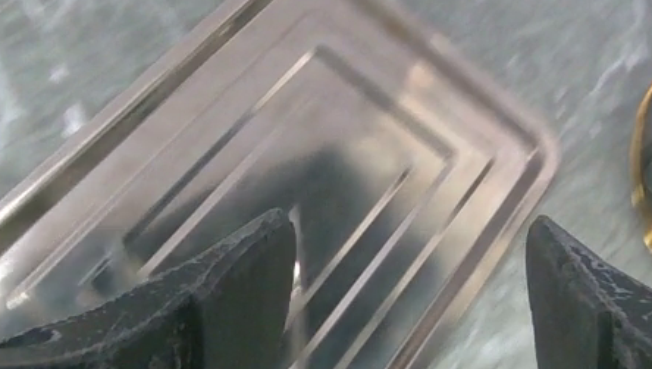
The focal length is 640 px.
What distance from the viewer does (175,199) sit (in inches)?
16.54

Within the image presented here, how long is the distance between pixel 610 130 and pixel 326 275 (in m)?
0.25

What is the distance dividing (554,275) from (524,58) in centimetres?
40.3

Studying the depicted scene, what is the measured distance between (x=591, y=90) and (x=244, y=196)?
0.28m

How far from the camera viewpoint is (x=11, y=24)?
441 mm

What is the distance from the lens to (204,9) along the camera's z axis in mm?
459

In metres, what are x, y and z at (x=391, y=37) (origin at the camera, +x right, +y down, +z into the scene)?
(0.050, -0.110, 0.469)

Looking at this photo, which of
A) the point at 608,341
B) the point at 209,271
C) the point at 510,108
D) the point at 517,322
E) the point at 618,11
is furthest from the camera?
the point at 618,11

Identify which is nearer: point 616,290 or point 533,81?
point 616,290

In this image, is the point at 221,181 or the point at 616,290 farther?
the point at 221,181

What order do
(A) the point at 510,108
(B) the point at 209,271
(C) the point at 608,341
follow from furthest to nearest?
(A) the point at 510,108, (B) the point at 209,271, (C) the point at 608,341

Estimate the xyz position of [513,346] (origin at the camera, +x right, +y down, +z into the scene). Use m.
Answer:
(0.126, 0.109, 0.417)

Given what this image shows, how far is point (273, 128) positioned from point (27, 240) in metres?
0.16

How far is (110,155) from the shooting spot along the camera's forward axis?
42.3 centimetres

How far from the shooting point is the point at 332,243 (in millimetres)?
423

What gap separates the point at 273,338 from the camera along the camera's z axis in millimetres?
138

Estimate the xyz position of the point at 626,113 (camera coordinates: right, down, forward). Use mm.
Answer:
(242, -56, 477)

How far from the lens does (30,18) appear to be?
1.454 ft

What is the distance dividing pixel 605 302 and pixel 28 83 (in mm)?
419

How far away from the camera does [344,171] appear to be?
1.434ft

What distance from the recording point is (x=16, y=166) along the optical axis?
416mm

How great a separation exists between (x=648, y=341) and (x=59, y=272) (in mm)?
382
